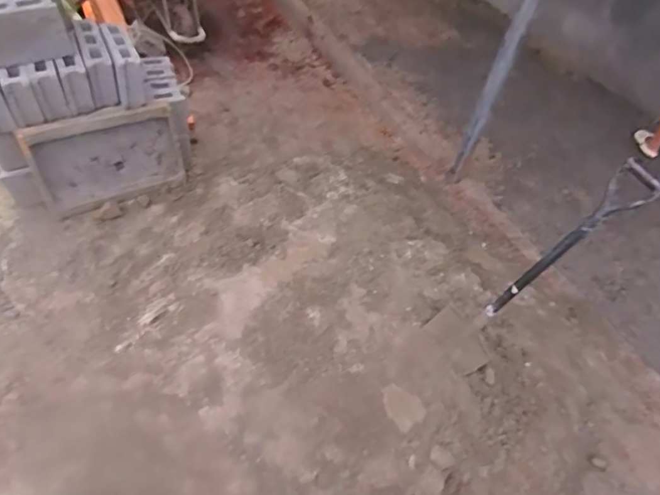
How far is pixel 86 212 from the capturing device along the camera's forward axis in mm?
2154

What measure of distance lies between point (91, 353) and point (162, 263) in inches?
17.33

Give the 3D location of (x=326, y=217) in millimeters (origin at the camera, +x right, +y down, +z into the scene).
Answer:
(-13, -132, 2073)

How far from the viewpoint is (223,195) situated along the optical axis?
7.587 ft

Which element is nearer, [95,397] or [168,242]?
[95,397]

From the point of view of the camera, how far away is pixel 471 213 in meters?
2.499

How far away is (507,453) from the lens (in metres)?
1.613

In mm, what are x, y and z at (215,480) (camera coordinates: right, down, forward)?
(-340, 694, 1424)

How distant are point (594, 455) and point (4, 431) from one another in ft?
6.378

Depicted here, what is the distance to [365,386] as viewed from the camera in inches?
62.13

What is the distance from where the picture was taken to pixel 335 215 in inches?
81.99

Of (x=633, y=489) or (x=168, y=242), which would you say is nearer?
(x=633, y=489)

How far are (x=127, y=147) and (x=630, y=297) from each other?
2.431 meters

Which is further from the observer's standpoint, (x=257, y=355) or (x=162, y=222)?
(x=162, y=222)

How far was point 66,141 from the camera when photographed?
1.981 m

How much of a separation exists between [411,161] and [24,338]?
2059mm

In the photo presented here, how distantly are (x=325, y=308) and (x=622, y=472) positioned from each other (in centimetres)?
112.8

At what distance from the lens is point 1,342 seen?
5.910 ft

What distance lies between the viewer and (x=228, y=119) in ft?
8.911

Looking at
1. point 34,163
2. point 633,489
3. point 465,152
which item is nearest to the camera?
point 633,489

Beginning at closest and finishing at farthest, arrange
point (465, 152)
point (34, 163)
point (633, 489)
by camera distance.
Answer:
1. point (633, 489)
2. point (34, 163)
3. point (465, 152)

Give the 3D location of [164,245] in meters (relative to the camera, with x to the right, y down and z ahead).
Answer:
(-0.715, -0.007, 2.067)

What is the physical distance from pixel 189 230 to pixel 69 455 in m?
0.925
